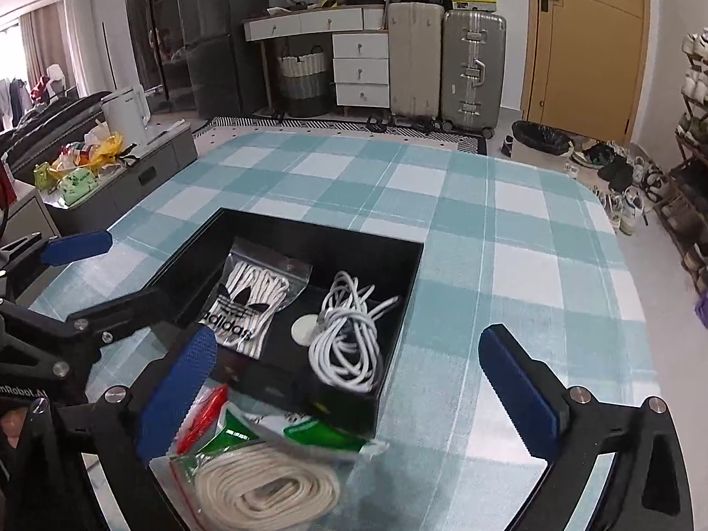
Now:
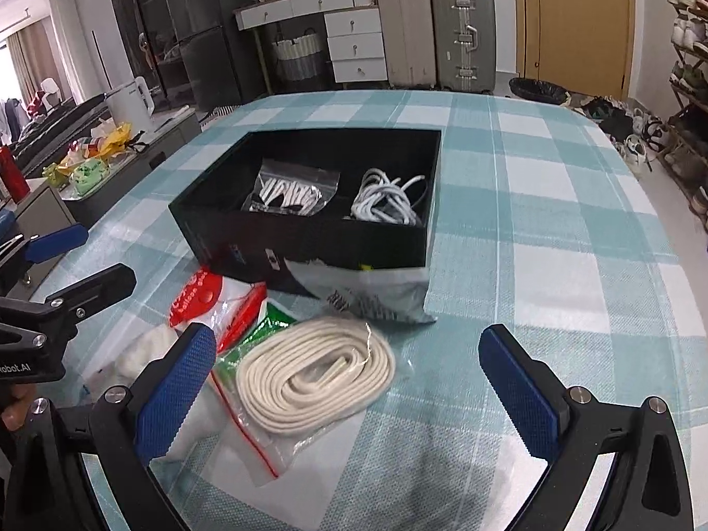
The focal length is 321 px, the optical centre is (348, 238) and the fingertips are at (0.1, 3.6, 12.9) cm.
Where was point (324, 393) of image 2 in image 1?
[272, 512]
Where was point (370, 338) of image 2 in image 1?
[318, 472]
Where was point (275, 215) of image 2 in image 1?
[230, 351]
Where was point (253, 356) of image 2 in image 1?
[209, 468]
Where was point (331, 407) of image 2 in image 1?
[278, 523]
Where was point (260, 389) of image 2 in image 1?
[215, 497]
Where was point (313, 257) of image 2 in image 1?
[270, 385]
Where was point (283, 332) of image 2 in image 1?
[238, 451]
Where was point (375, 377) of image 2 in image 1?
[319, 502]
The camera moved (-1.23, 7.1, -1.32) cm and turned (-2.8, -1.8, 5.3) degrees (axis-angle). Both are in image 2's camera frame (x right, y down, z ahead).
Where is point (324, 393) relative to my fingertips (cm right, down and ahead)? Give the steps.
Match in image 1: (272, 512)
Lens distortion: too large to triangulate
Depth ≈ 14.5 cm
Right of the camera ≈ -1.2 cm
Down from the camera ≈ 7.7 cm
Offset = (right, down, depth) − fingertips = (-1.2, 7.7, 14.5) − (0.1, 3.6, 12.9) = (-1.3, 4.1, 1.6) cm
Between the fingers? no
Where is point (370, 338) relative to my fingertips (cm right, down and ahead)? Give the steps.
Match in image 1: (318, 472)
Lens distortion: too large to triangulate
Depth ≈ 16.2 cm
Right of the camera ≈ 1.2 cm
Down from the camera ≈ 5.3 cm
Offset = (right, down, depth) − fingertips = (1.2, 5.3, 16.2) − (0.1, 3.6, 12.9) = (1.1, 1.7, 3.3) cm
Between the fingers? no
